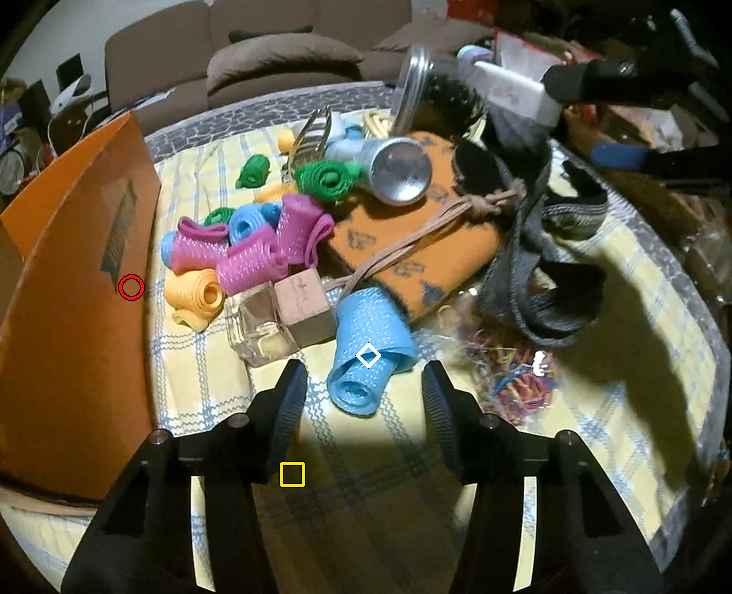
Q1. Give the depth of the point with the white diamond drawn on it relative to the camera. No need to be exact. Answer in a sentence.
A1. The estimated depth of the point with the white diamond drawn on it from the camera is 10 centimeters.

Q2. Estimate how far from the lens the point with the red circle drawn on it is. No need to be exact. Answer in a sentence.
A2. The distance between the camera and the point with the red circle drawn on it comes out to 12 centimeters.

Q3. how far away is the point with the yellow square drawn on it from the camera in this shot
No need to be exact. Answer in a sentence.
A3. In camera coordinates, the point with the yellow square drawn on it has a depth of 9 centimeters.

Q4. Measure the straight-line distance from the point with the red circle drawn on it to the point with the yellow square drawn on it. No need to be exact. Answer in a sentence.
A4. Going straight from the point with the red circle drawn on it to the point with the yellow square drawn on it covers 13 centimeters.

